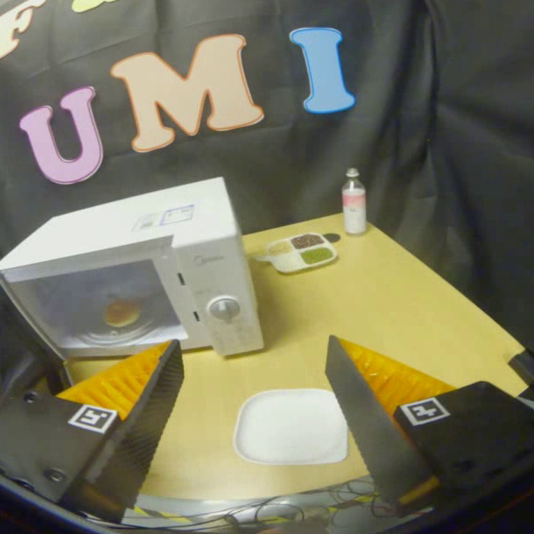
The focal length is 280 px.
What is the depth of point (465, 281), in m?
0.761
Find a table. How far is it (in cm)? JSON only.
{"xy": [390, 308], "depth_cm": 43.6}
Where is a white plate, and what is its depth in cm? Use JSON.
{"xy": [291, 426], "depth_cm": 27.0}
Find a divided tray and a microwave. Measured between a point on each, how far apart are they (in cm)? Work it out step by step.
Divided tray: pixel (303, 252), depth ≈ 66.9 cm
Microwave: pixel (142, 272), depth ≈ 61.7 cm
Gap in the image plane ≈ 38.4 cm
Depth gap = 66.9 - 61.7 = 5.2 cm
Total distance = √(gap in the image plane² + depth gap²) = √(38.4² + 5.2²) = 38.8 cm
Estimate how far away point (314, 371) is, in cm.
35.6
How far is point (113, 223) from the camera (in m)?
0.419
